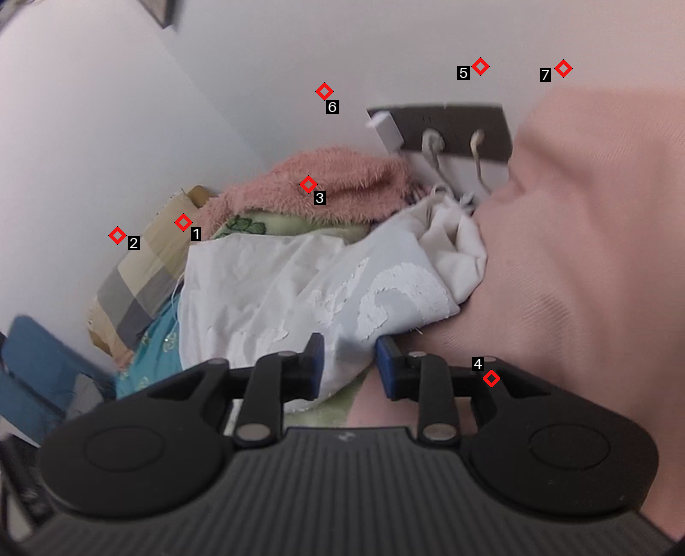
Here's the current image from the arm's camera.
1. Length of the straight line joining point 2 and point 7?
147.7 cm
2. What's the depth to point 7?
20.3 cm
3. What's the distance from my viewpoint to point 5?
28.2 cm
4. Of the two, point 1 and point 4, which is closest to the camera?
point 4
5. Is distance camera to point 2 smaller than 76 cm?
no
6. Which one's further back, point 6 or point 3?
point 6
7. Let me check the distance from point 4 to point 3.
38.1 cm
